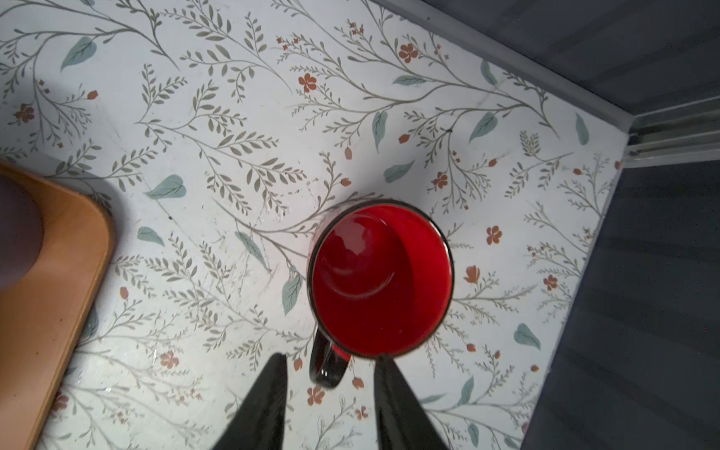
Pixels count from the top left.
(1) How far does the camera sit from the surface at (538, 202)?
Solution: Around 282 mm.
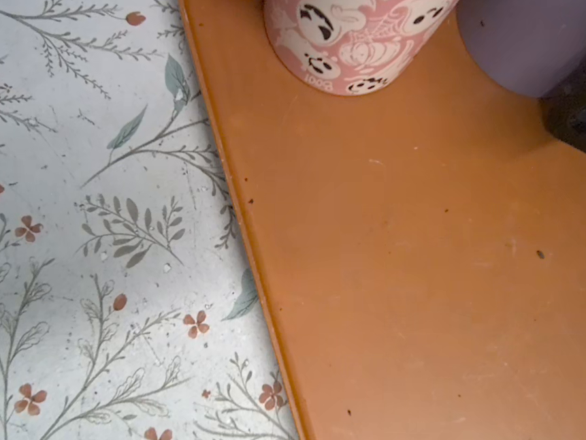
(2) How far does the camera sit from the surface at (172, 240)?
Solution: Around 226 mm.
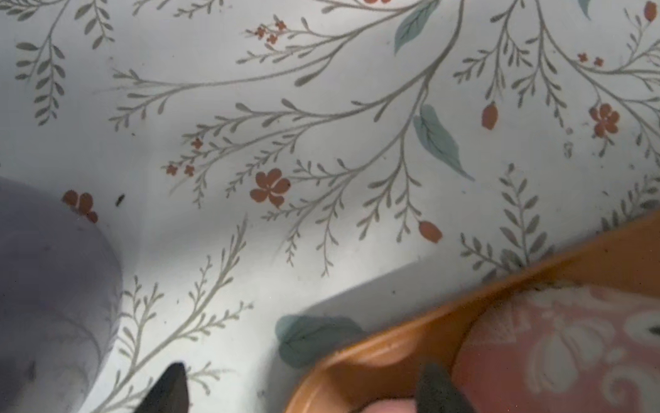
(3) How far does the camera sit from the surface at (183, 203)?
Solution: Around 160 mm.
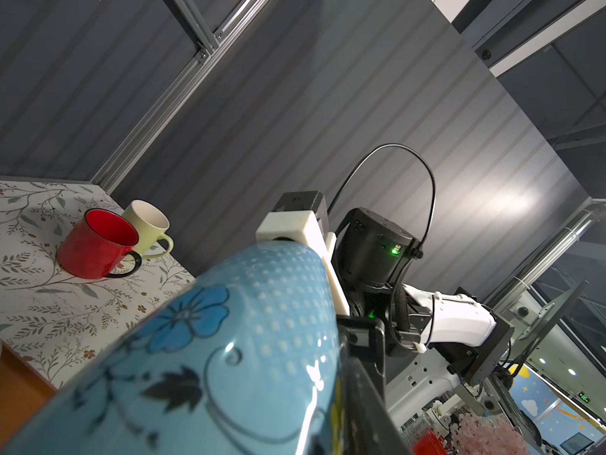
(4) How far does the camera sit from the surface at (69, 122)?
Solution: Around 530 mm.
